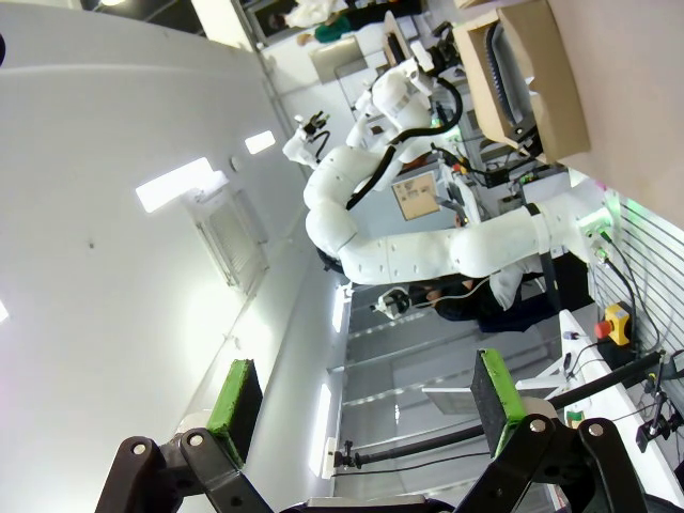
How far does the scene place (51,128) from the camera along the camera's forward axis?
1608mm

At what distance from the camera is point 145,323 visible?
201.2cm

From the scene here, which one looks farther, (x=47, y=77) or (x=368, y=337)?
(x=368, y=337)

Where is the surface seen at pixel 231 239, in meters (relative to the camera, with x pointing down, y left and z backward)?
(-0.223, 0.890, -3.062)

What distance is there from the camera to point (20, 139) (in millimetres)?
1394

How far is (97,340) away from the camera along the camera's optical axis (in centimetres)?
164.9

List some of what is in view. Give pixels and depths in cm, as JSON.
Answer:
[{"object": "box", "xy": [533, 86], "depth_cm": 46.5}]

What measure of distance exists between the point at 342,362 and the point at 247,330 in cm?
192.0

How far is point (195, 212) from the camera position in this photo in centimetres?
268.9

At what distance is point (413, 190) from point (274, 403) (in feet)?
6.902

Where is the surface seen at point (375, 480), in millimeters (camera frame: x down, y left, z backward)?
(1918, -308, -3143)

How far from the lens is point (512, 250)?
78.1 centimetres

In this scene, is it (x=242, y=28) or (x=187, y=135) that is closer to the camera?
(x=187, y=135)

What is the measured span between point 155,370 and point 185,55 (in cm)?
302.3

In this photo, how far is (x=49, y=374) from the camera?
1.316 metres

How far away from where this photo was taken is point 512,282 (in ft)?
8.988

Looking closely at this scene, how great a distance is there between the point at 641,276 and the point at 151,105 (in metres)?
3.124
